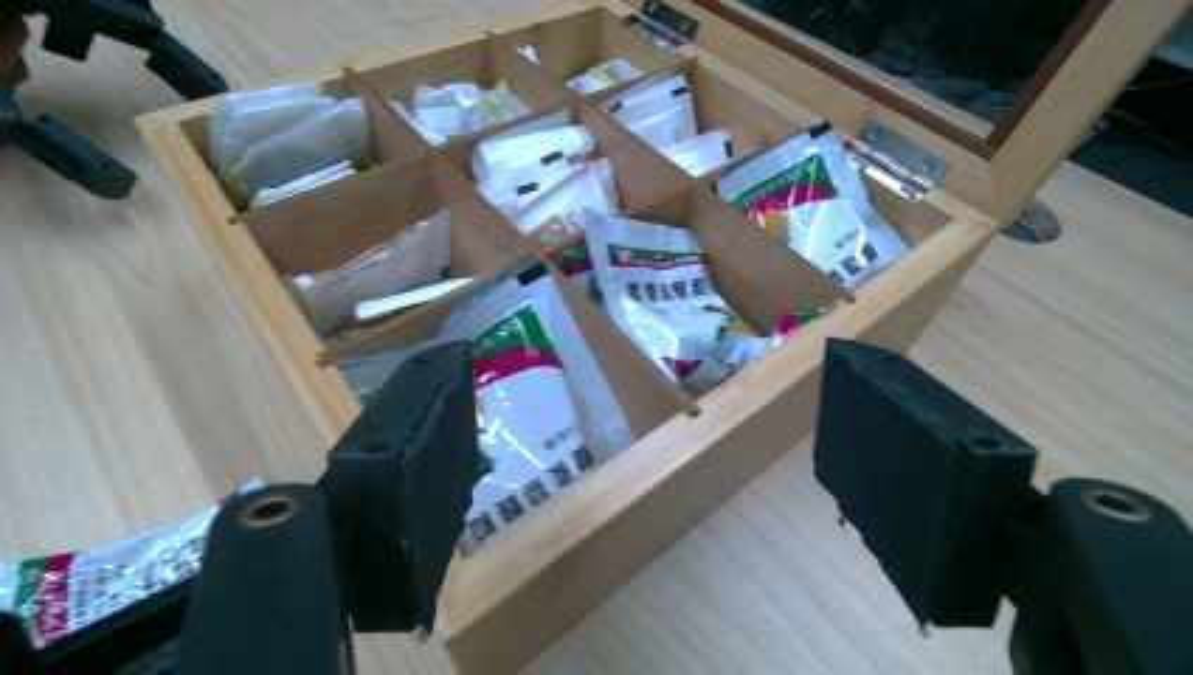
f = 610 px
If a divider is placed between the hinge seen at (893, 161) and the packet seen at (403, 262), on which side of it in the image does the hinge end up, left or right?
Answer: Right
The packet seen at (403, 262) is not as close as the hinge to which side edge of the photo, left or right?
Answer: Right
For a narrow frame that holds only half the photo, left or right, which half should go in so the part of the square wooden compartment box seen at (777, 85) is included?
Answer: Right
